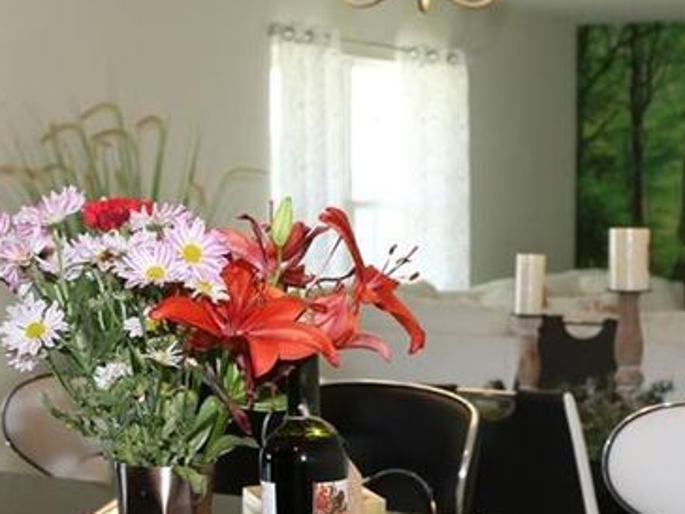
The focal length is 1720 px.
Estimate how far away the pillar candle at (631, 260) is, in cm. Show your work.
Edge pixels: (630, 227), (630, 293)
Real size ~ 14.9 cm
Size in pixels = 293 - 227 = 66 px
Depth = focal length * real size / size in pixels = 1720 * 14.9 / 66 = 388.3 cm
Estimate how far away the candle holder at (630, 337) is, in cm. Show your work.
Edge pixels: (627, 291), (631, 396)
Real size ~ 24.0 cm
Size in pixels = sqrt((631 - 627)**2 + (396 - 291)**2) = 105 px
Depth = focal length * real size / size in pixels = 1720 * 24.0 / 105 = 393.1 cm
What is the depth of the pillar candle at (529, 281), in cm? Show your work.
Edge pixels: (531, 253), (528, 317)
Real size ~ 15.2 cm
Size in pixels = sqrt((531 - 528)**2 + (317 - 253)**2) = 64 px
Depth = focal length * real size / size in pixels = 1720 * 15.2 / 64 = 408.5 cm
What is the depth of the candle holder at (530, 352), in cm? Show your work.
Edge pixels: (528, 316), (528, 390)
Real size ~ 17.6 cm
Size in pixels = 390 - 316 = 74 px
Depth = focal length * real size / size in pixels = 1720 * 17.6 / 74 = 409.1 cm
